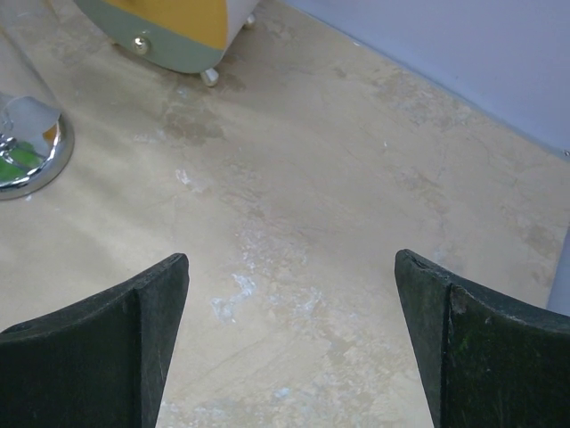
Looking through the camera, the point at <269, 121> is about 494 mm away.
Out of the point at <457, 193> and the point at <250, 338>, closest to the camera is the point at <250, 338>.
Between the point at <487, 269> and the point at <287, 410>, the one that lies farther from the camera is the point at <487, 269>.
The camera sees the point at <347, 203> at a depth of 467 mm.
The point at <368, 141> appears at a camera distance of 504 mm.
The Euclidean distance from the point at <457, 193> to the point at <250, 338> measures 344 mm.
